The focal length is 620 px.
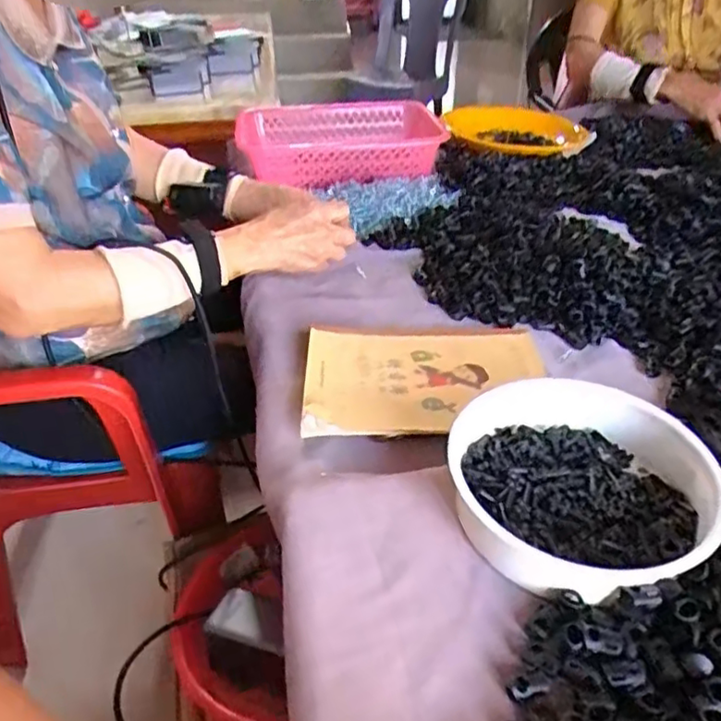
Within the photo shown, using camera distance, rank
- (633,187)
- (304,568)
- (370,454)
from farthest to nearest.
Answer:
(633,187) > (370,454) > (304,568)

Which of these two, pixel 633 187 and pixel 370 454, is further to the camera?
pixel 633 187

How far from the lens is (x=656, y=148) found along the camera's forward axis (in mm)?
971

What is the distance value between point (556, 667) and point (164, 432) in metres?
0.772

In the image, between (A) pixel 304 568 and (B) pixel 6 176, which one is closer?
(A) pixel 304 568

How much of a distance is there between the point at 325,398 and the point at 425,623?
0.205 metres

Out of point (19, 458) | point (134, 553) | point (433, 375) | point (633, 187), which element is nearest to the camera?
point (433, 375)

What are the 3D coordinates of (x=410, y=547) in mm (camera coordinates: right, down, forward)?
(31, 117, 386)

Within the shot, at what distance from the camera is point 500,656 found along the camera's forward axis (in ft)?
1.074

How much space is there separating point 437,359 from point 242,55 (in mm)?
1269

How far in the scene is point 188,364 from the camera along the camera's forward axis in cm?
85.6

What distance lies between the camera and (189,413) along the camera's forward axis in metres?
0.952

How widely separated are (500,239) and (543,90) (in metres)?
0.876

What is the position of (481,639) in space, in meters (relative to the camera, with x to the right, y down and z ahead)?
(0.066, 0.152, 0.337)

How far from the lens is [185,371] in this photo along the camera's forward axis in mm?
872

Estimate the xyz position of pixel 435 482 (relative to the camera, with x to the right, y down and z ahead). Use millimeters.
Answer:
(52, 84, 427)

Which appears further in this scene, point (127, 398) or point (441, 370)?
point (127, 398)

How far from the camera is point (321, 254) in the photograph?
65.0 centimetres

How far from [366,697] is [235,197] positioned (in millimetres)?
558

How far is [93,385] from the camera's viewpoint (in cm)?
58.6

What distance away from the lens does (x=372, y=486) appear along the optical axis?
16.74 inches

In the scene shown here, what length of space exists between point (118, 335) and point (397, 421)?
0.356 m

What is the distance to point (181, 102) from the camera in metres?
1.359
